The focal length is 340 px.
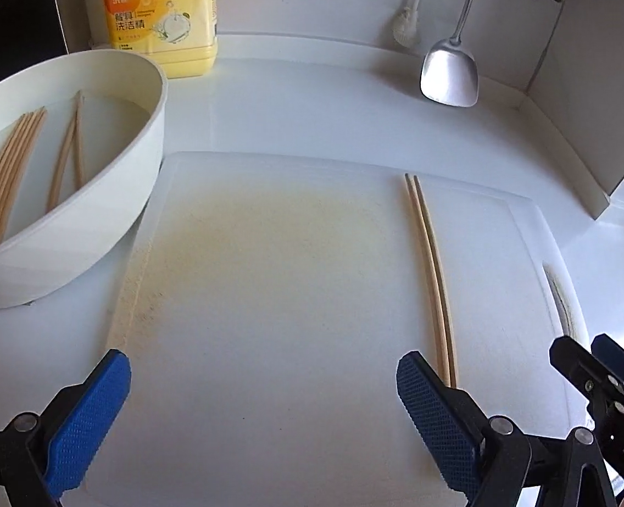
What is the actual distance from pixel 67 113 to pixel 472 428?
1.328ft

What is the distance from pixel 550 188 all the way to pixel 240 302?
0.428 m

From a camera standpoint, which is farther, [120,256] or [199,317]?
[120,256]

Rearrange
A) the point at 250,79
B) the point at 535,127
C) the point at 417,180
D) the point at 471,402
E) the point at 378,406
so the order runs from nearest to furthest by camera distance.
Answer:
the point at 471,402 → the point at 378,406 → the point at 417,180 → the point at 250,79 → the point at 535,127

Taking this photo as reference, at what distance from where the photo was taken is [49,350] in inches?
6.36

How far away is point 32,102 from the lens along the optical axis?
0.257 metres

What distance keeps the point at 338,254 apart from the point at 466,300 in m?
0.101

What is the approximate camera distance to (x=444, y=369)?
0.192 meters

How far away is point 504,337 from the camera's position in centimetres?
21.6

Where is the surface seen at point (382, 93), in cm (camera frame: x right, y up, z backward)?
(9.9, 21.1, -40.7)

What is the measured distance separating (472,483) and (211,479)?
5.30 inches

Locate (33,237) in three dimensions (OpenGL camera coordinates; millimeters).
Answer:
(-141, 9, -129)

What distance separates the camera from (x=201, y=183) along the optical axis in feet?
0.819

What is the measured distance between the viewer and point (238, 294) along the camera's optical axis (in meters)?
0.201

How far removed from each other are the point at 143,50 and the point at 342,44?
27.3 centimetres

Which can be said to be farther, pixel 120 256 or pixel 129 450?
pixel 120 256

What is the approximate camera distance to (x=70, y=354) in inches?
6.46

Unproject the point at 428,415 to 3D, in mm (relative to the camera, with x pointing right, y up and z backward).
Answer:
(36, -47, -87)

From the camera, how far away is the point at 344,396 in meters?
0.176

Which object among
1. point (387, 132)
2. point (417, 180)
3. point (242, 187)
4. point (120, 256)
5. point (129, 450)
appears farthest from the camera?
point (387, 132)

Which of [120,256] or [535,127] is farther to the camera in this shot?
[535,127]

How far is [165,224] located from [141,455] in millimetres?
154

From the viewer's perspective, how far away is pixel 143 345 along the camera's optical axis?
172 mm
